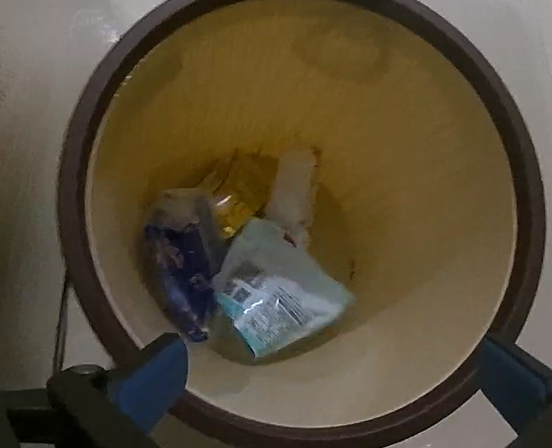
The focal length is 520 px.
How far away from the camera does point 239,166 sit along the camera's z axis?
0.47 metres

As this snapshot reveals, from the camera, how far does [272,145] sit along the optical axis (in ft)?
1.49

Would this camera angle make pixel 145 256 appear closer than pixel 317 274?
Yes

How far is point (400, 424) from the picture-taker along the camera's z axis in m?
0.22

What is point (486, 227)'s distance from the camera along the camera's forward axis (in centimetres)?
28.8

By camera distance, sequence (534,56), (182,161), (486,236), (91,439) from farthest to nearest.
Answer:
1. (534,56)
2. (182,161)
3. (486,236)
4. (91,439)

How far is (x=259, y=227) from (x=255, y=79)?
141mm

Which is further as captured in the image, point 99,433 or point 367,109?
point 367,109

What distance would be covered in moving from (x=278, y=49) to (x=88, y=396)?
264 millimetres

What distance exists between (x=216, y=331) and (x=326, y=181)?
0.570 feet

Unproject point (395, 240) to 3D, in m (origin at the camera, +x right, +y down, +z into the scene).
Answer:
(0.097, 0.014, 0.418)

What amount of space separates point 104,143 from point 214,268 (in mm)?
199

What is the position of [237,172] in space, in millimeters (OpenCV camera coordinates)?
(-35, -46, 467)

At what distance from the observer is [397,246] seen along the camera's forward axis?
414mm

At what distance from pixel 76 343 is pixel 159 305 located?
0.12 meters

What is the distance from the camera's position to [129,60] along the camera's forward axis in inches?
9.32

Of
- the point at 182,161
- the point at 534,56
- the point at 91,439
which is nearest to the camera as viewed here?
the point at 91,439

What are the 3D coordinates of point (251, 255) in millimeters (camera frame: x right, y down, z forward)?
(-20, 26, 428)

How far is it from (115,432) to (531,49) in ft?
2.26

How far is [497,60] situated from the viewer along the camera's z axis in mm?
586

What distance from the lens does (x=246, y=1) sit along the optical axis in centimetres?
26.2

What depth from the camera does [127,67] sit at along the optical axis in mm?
238

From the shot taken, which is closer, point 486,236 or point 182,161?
point 486,236
